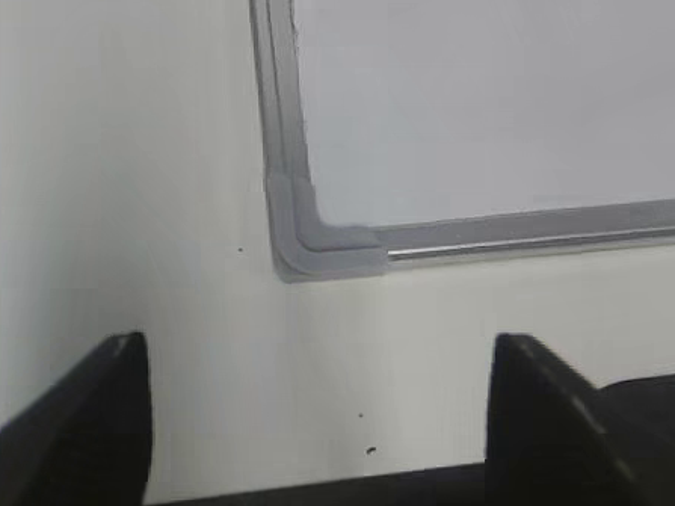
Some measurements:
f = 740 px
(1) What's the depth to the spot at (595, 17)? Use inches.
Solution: Its depth is about 13.8 inches.
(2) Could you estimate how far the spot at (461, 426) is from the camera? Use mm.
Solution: Maybe 308 millimetres.
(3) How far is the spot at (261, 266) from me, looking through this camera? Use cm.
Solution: 31.6 centimetres from the camera.
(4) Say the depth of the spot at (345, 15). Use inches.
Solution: 13.4 inches.
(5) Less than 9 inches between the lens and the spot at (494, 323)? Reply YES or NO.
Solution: NO
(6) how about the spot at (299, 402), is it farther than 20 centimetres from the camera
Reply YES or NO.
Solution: YES
